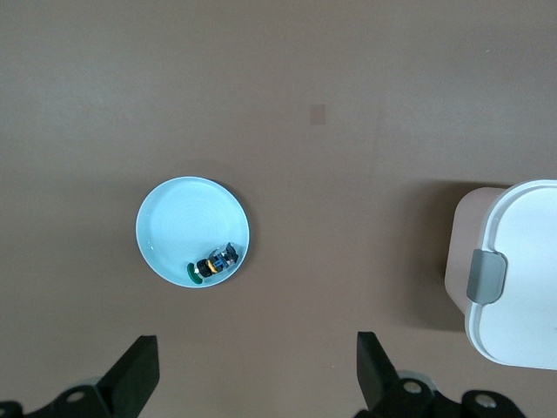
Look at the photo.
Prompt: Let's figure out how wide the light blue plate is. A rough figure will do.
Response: About 18 cm

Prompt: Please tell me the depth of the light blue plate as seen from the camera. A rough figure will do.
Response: About 55 cm

